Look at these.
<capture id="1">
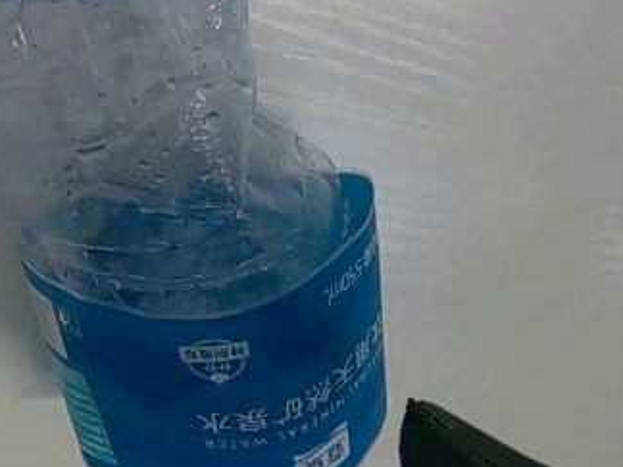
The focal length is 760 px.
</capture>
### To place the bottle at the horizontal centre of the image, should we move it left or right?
right

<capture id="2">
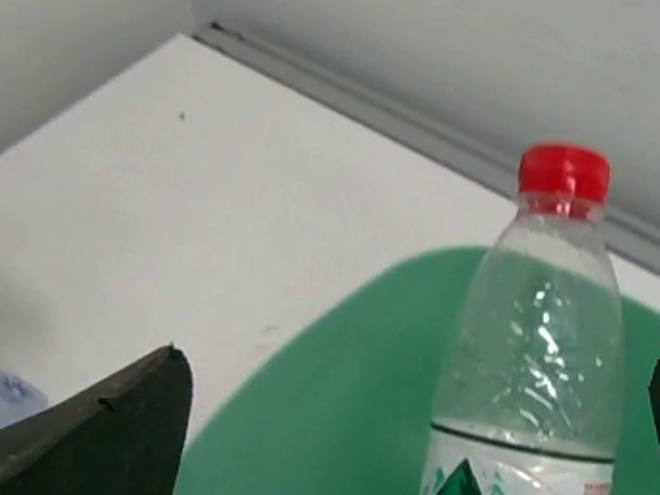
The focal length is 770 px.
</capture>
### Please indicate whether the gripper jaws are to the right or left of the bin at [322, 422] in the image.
right

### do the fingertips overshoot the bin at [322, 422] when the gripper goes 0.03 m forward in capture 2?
No

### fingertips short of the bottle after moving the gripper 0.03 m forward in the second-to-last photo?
No

